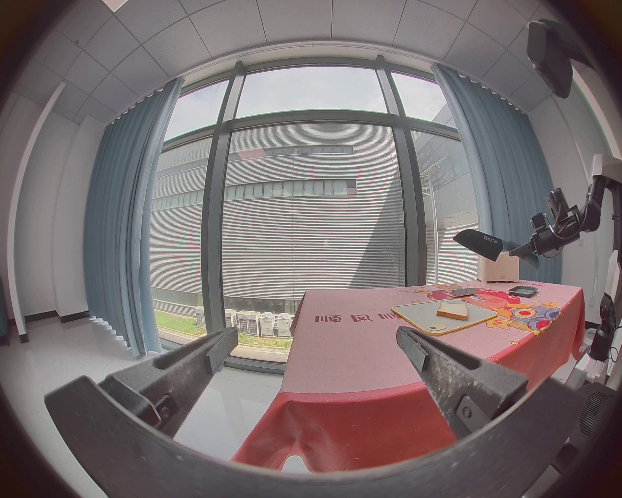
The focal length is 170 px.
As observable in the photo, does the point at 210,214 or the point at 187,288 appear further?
the point at 187,288

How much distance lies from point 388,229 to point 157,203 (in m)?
2.02

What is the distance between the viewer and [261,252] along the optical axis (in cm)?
120.7

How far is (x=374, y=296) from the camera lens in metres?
0.60

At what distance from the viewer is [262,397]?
833 millimetres

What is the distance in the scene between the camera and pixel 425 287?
2.268ft

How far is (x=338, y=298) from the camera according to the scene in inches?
23.70

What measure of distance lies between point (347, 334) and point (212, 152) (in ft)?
4.56

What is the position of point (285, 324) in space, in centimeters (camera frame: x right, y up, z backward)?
(-19.7, -55.8, -121.8)

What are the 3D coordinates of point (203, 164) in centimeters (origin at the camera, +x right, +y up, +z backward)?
(-90.7, 72.6, -118.2)

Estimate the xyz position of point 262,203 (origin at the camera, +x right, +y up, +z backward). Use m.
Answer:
(-0.356, 0.348, -1.191)

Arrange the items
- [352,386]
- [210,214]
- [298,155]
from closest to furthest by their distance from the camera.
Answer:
[352,386]
[210,214]
[298,155]

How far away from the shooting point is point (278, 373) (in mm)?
1096

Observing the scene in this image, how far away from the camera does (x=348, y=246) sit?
1180mm

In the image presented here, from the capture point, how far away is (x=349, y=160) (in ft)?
3.81

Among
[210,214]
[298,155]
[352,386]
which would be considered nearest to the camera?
[352,386]

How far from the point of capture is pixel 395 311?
0.43 meters

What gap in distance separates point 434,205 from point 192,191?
1.96 metres

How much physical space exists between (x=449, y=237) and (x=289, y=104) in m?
1.72

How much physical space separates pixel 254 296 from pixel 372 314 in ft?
3.31

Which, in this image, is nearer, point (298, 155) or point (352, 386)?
point (352, 386)

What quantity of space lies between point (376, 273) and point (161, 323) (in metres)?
2.03
